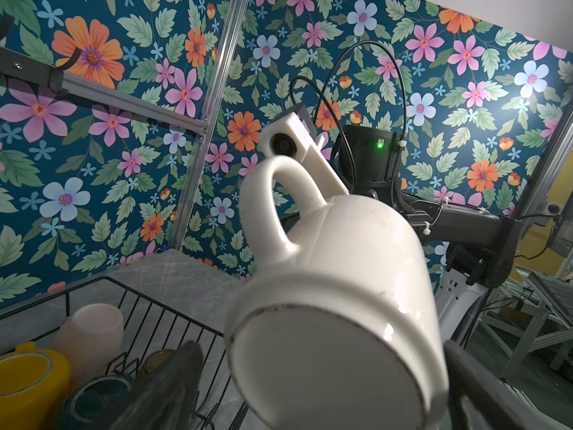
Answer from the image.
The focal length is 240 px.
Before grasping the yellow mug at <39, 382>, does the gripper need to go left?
yes

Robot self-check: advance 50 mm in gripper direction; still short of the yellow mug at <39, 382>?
yes

